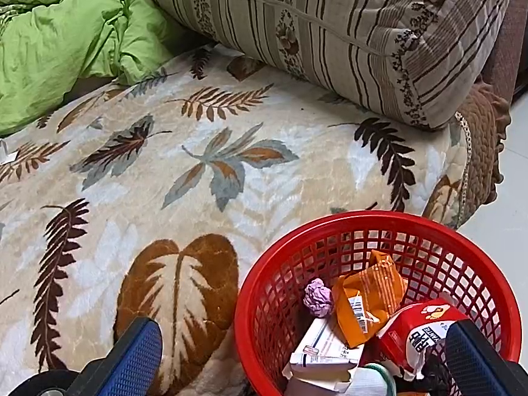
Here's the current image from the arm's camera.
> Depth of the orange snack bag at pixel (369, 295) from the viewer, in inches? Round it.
Approx. 12 in
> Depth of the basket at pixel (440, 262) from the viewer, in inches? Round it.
Approx. 13 in
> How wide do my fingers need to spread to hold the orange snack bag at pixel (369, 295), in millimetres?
Approx. 66 mm
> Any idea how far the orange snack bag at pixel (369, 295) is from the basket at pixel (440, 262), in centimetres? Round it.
Approx. 7 cm
